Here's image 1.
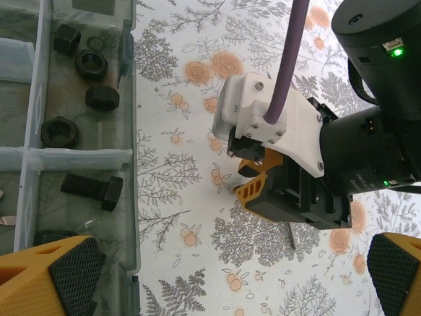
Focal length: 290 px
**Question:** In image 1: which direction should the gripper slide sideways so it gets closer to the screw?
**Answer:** Left

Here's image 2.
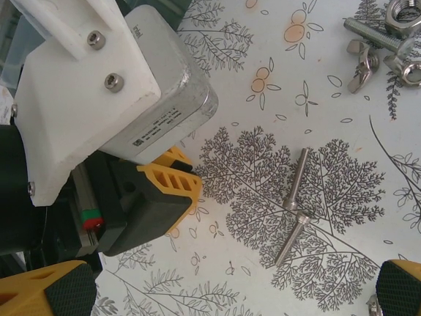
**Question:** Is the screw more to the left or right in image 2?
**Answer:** Right

